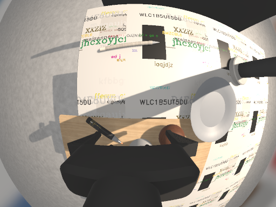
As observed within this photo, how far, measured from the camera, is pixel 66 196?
1009 millimetres

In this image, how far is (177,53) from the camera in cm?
22.3

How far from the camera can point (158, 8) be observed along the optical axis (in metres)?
0.21

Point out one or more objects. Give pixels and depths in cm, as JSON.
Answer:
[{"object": "marker", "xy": [102, 130], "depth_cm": 22.4}, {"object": "plate", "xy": [213, 109], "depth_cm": 23.6}, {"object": "ball", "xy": [173, 129], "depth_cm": 19.7}, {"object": "pen", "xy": [127, 45], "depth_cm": 21.1}]

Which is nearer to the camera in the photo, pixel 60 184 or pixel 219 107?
pixel 219 107

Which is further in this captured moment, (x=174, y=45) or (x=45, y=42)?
(x=45, y=42)

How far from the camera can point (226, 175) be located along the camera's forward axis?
0.28 metres

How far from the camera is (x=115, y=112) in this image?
9.22 inches

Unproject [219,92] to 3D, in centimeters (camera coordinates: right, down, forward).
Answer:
(21.8, -3.0, 23.0)

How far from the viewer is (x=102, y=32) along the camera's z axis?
0.697ft

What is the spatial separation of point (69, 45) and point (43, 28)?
2.130 ft

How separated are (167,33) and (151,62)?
0.09m

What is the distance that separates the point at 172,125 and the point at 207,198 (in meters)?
0.50

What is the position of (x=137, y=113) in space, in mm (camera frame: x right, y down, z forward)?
(-1, 22, 236)

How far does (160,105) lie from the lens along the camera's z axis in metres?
0.23

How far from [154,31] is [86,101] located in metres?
0.23

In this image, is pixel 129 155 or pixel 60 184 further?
pixel 60 184

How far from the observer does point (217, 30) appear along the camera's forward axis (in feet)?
0.70
